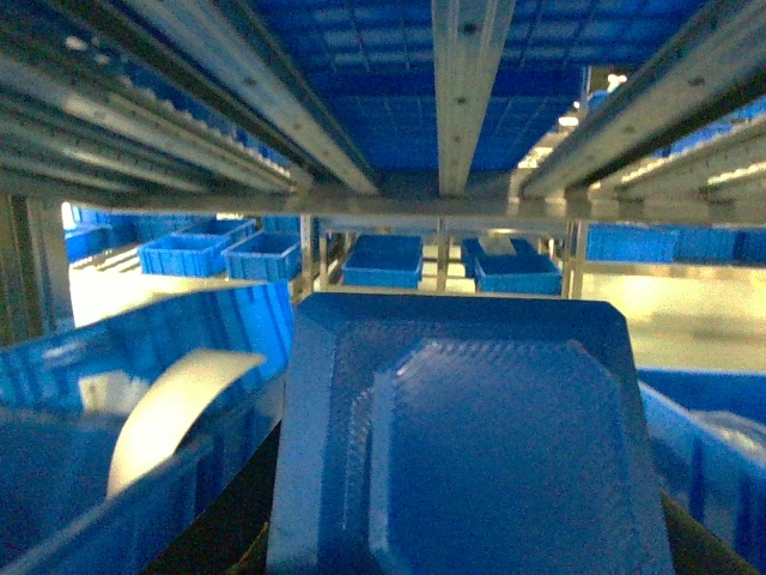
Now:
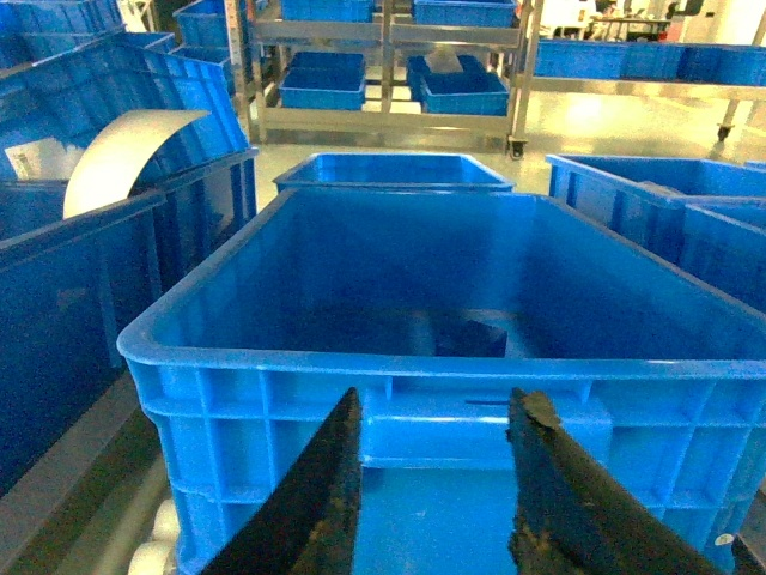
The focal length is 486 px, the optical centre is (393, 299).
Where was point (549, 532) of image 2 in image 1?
on the gripper
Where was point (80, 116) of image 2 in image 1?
[149, 353]
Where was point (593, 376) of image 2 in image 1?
out of view
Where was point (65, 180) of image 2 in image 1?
[123, 414]
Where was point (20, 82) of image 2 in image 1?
[105, 326]
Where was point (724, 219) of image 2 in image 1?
out of view
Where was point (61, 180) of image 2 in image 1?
[120, 414]
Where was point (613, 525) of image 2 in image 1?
on the gripper
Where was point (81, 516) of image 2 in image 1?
out of view
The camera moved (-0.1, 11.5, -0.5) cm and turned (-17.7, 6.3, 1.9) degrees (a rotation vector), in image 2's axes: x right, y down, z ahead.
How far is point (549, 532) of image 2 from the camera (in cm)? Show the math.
In image 1: it moves with the camera, so can't triangulate
Depth by eye ≈ 7.6 cm
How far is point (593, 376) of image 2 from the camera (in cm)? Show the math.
In image 1: out of view, so can't triangulate
Depth by eye ≈ 19.3 cm
